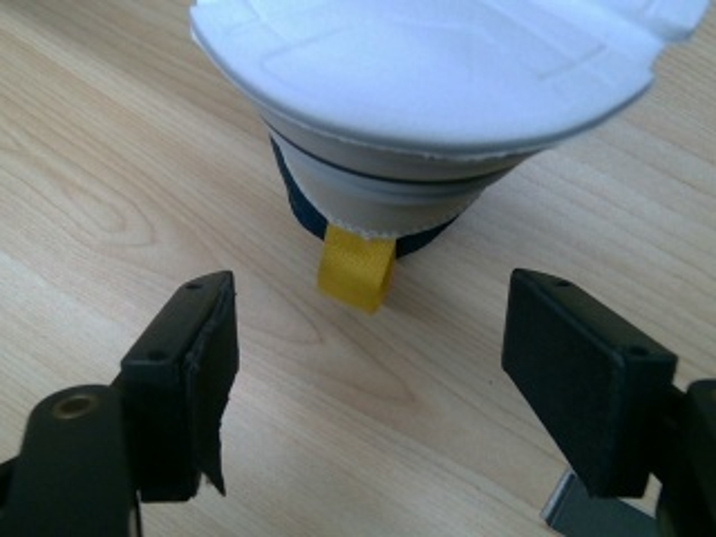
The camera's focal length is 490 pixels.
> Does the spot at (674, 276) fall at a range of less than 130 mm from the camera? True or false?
false
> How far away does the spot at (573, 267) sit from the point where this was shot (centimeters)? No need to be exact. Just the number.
18
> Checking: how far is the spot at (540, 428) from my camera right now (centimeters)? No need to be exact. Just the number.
18
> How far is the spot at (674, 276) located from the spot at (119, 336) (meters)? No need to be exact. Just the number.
0.21
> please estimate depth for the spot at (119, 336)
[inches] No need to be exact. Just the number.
7
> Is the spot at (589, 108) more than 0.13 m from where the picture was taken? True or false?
false
